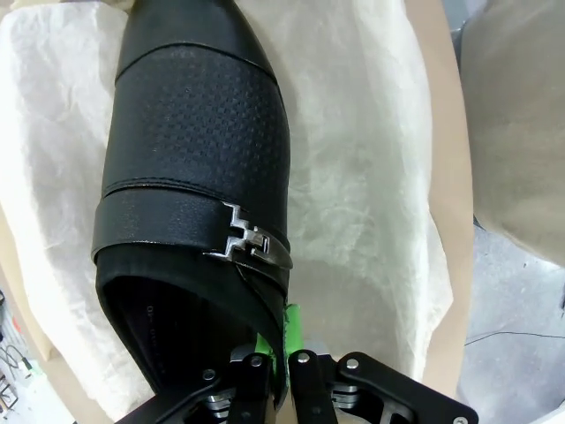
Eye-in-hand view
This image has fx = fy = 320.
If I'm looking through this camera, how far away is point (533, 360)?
roughly 49.2 inches
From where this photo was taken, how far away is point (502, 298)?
roughly 47.3 inches
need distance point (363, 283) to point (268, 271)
roughly 6.9 inches
